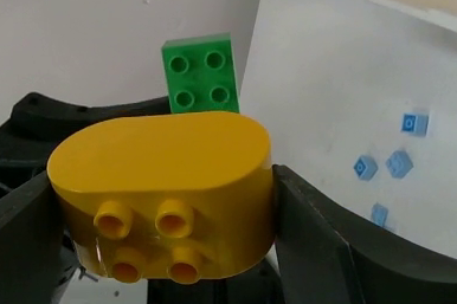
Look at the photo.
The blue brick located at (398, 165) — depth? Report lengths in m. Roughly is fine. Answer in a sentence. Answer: From where the picture was taken, the blue brick located at (398, 165) is about 0.37 metres away.
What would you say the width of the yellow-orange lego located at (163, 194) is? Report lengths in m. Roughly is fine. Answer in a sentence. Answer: The yellow-orange lego located at (163, 194) measures 0.05 metres across.
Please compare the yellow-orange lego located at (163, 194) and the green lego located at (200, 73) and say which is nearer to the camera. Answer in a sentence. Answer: Of the green lego located at (200, 73) and the yellow-orange lego located at (163, 194), the one nearer the lens is the yellow-orange lego.
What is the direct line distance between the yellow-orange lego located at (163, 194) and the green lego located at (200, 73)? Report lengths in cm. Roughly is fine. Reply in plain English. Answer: Straight-line distance, the yellow-orange lego located at (163, 194) to the green lego located at (200, 73): 10 centimetres.
